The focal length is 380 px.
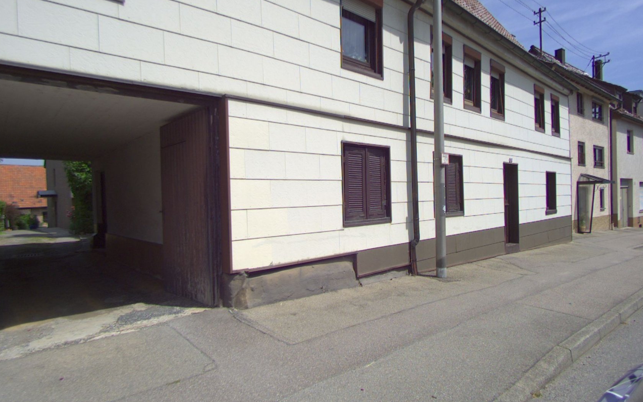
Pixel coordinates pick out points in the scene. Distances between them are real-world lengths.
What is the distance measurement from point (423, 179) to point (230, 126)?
4065 millimetres

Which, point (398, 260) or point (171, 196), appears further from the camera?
point (398, 260)

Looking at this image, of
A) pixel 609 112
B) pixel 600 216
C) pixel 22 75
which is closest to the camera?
pixel 22 75

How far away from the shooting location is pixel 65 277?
21.2 ft

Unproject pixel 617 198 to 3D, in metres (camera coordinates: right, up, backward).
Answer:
(16.97, 0.16, -22.09)

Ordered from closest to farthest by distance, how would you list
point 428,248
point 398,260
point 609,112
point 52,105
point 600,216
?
point 52,105, point 398,260, point 428,248, point 600,216, point 609,112

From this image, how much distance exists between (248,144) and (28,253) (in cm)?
950

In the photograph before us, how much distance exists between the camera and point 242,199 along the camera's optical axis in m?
4.49

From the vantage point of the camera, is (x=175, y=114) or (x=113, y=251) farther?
(x=113, y=251)

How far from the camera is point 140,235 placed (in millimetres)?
7087

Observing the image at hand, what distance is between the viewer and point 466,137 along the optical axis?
8.30 meters

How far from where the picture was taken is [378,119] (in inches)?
249

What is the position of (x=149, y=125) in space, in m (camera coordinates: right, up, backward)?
(-2.70, 1.13, -5.91)

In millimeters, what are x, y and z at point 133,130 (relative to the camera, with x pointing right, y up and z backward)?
(-3121, 1121, -6232)

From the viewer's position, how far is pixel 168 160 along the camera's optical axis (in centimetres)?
524

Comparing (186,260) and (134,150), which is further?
(134,150)

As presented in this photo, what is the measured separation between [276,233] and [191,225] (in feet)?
3.61

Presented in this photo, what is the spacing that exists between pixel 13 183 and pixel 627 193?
184ft

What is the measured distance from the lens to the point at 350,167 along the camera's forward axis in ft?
19.2

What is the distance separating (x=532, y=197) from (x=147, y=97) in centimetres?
1043

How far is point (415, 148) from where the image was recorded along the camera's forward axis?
265 inches

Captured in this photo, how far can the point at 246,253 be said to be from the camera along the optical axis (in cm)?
452

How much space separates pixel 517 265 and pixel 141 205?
784cm
